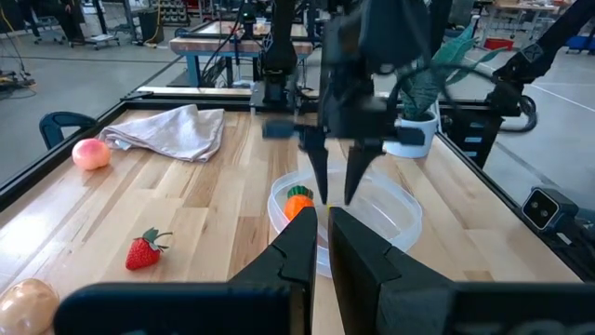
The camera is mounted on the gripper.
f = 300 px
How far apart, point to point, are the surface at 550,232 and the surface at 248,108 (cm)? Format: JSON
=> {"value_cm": 62.3}
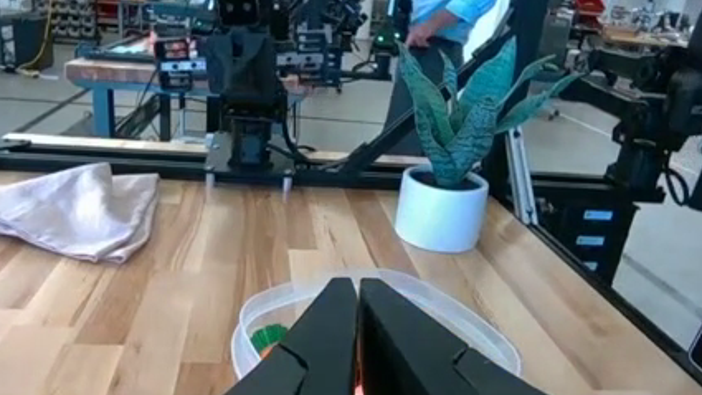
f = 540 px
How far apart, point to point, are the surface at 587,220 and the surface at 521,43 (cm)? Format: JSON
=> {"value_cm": 30.1}
